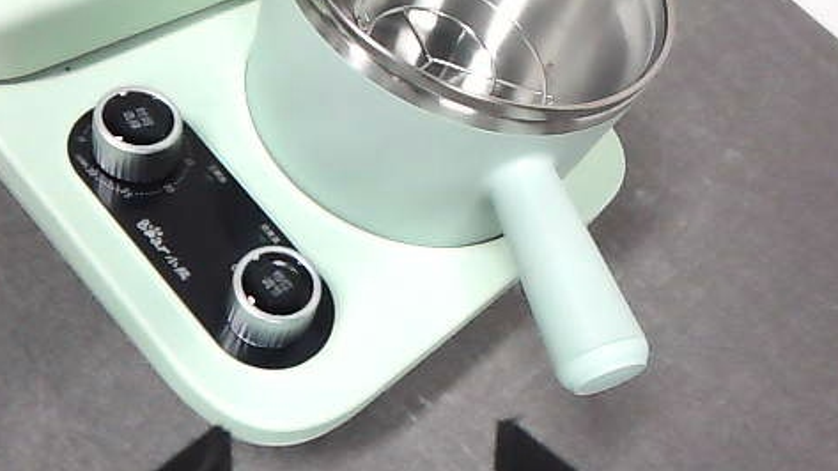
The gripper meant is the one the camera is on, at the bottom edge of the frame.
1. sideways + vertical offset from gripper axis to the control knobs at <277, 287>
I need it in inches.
1.2 in to the left / 1.7 in down.
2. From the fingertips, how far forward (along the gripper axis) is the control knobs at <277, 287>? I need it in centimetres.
16.3 cm.
